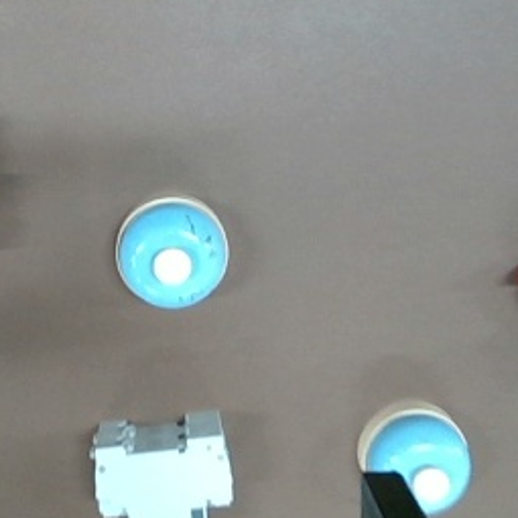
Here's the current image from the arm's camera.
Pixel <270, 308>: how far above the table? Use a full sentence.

Pixel <270, 308> is 0.0 cm above the table.

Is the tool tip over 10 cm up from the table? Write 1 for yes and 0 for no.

1

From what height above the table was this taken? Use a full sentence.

The camera is 44.3 cm above the table.

